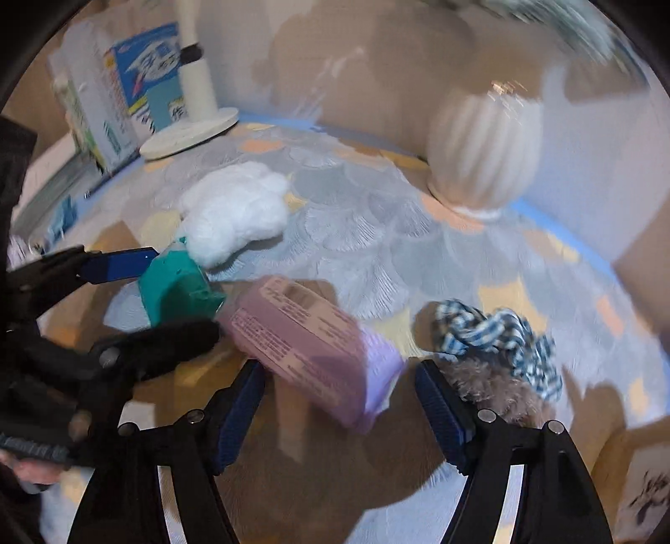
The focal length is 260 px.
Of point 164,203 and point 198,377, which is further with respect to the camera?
point 164,203

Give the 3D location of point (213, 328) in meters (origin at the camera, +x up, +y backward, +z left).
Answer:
(-0.013, -0.097, 0.051)

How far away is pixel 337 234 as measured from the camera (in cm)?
16.2

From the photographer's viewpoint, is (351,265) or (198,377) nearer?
(198,377)

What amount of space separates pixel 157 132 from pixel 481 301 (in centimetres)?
48.5

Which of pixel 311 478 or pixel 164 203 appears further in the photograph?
pixel 164 203

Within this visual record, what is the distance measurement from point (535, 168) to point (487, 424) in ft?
0.588

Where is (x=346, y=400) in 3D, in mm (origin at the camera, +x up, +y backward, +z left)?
(-41, -97, -4)

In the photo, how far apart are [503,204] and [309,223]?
0.151 metres

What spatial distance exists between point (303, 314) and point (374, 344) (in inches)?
1.30

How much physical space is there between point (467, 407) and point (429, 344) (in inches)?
2.01

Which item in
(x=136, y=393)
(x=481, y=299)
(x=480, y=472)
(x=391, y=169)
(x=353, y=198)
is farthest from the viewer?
(x=391, y=169)

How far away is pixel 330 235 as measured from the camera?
0.531ft

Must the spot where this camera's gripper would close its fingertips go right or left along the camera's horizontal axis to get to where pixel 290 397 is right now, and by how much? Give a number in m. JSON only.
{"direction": "left", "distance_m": 0.023}

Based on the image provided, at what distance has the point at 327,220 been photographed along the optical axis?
16.9 centimetres

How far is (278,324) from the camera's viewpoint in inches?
4.30

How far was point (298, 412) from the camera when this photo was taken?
109 mm

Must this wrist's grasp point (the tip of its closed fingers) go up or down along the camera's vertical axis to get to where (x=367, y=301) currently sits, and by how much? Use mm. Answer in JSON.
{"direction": "up", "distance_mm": 34}

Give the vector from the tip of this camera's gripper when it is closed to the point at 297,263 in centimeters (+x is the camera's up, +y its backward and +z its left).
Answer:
(5.6, -2.1, 2.5)

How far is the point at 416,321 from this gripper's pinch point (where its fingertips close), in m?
0.047

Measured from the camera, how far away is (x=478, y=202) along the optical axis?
6.51 inches

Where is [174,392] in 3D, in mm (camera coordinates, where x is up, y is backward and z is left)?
(-50, -109, 85)

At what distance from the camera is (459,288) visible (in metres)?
0.143

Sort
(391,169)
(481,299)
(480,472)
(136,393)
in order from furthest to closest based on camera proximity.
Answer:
1. (391,169)
2. (481,299)
3. (136,393)
4. (480,472)

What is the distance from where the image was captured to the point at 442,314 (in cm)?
12.1

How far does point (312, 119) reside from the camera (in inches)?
11.13

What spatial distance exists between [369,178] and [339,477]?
203mm
